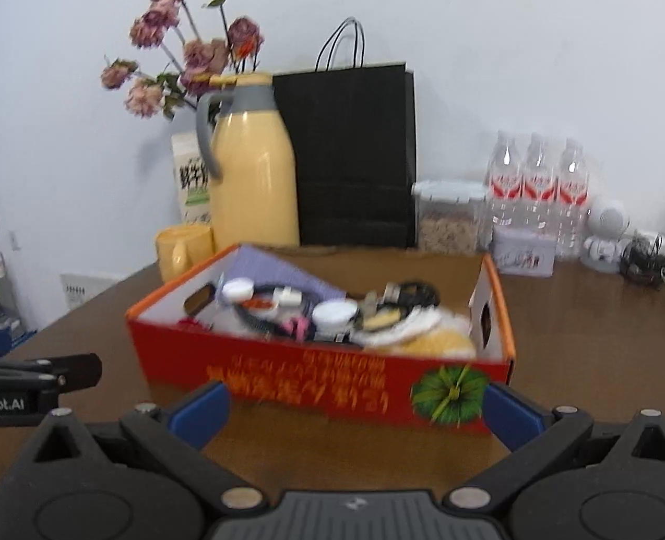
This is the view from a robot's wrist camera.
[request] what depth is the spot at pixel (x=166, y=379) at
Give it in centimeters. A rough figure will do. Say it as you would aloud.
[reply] Thirty-four centimetres.
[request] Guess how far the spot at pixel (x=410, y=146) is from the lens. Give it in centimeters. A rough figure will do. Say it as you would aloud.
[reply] Sixty centimetres.
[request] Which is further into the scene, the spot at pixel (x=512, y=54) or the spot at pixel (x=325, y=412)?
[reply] The spot at pixel (x=512, y=54).
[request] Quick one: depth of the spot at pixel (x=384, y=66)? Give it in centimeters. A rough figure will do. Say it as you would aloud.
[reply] Fifty-five centimetres.
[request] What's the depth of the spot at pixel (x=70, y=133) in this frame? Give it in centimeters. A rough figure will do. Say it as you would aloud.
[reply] Ninety-six centimetres.
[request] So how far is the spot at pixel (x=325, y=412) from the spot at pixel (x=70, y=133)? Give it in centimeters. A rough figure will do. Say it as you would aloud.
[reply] One hundred twenty centimetres.
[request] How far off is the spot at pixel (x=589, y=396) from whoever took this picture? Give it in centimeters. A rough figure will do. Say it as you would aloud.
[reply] Twenty-eight centimetres.
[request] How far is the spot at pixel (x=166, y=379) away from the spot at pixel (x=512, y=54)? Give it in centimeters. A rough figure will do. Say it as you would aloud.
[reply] Seventy-three centimetres.
